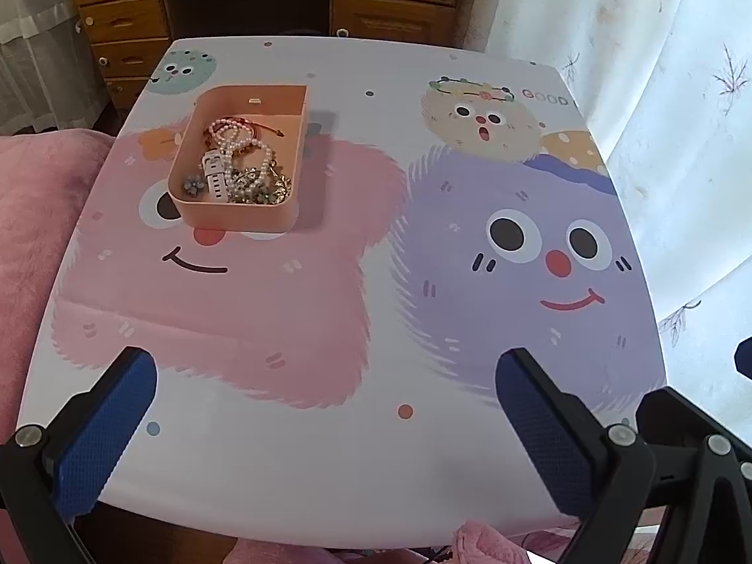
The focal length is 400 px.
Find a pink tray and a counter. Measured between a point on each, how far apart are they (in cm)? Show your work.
Pink tray: pixel (243, 211), depth ~ 37.7 cm
Counter: pixel (312, 340), depth ~ 34.7 cm
Difference in the image plane ~ 13.2 cm
Depth difference = 37.7 - 34.7 = 3.0 cm
Distance = sqrt(difference in the image plane**2 + depth difference**2) = sqrt(13.2**2 + 3.0**2) = 13.5 cm
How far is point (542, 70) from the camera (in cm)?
59.3
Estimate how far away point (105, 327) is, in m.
0.345
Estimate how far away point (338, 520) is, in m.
0.260
